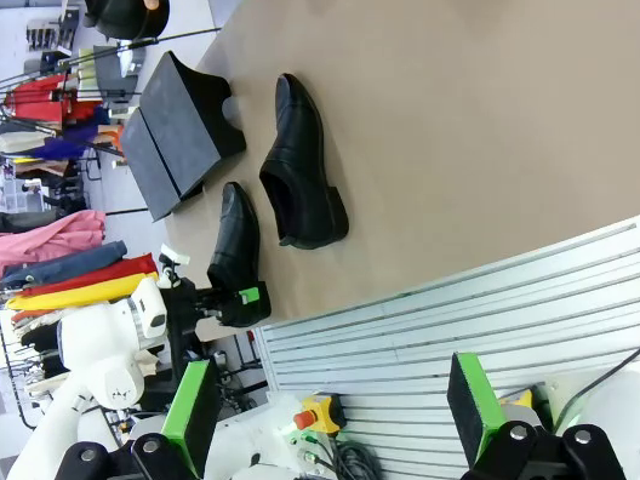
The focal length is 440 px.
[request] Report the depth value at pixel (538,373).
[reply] 567 mm
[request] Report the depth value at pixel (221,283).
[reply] 807 mm
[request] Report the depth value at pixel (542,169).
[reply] 401 mm
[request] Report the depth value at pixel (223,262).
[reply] 801 mm
